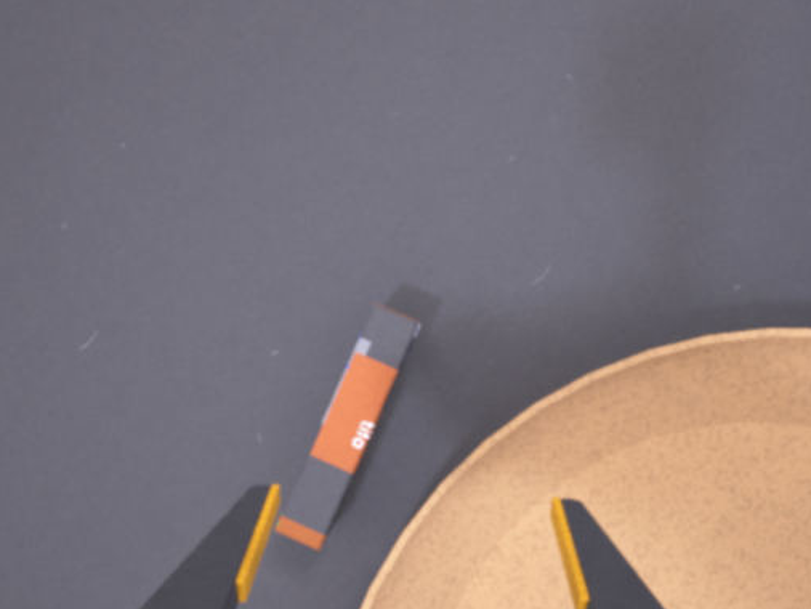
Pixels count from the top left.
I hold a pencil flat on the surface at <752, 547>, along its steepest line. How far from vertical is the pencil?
~90°
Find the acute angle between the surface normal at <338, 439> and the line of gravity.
~0°
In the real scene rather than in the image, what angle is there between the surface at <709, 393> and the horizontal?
~33°
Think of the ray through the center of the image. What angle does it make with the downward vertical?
~5°
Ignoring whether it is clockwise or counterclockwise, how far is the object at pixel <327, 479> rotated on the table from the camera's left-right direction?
~66°
